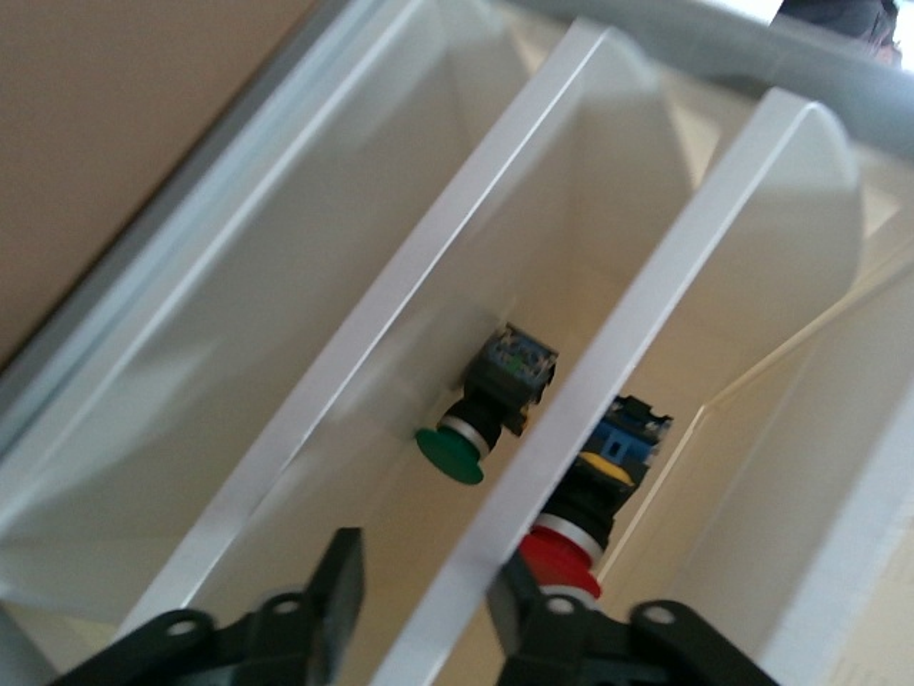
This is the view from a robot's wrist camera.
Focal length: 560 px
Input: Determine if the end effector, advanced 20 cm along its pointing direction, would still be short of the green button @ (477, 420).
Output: No
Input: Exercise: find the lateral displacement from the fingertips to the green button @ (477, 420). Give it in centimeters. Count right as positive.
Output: 1.8
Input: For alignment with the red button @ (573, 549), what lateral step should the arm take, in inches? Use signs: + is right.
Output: 2.0
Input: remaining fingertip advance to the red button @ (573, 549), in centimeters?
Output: 3.6
